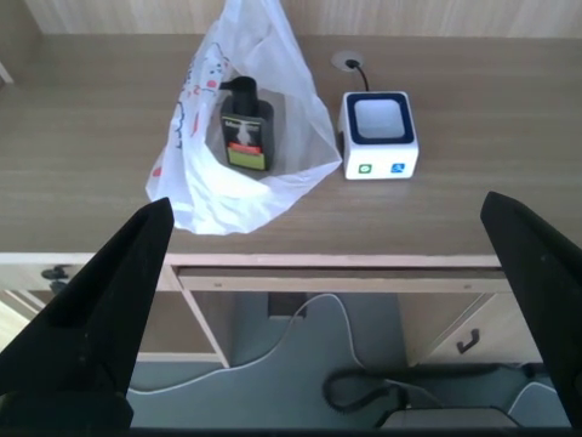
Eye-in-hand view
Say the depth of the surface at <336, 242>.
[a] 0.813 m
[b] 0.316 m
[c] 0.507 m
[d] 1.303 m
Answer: [c] 0.507 m
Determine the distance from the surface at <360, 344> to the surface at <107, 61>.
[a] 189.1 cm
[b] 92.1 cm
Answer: [b] 92.1 cm
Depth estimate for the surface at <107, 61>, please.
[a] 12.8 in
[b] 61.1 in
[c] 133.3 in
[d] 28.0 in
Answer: [d] 28.0 in
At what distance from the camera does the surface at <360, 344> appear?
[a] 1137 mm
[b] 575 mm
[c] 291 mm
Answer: [a] 1137 mm
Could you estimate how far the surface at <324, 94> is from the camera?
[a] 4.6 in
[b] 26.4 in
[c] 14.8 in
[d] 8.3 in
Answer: [b] 26.4 in
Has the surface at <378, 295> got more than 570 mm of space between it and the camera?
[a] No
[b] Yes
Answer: [b] Yes
